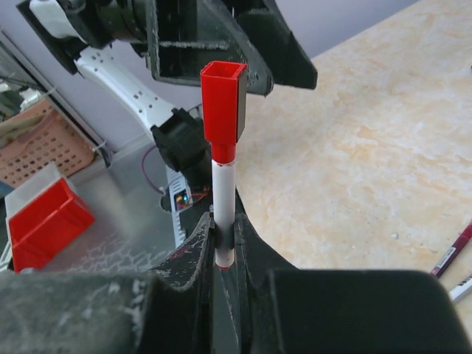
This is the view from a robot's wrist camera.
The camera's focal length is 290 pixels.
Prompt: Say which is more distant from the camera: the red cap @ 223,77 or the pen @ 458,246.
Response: pen

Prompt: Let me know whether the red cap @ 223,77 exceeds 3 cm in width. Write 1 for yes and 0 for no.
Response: 0

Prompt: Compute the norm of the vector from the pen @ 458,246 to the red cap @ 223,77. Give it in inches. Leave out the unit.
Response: 14

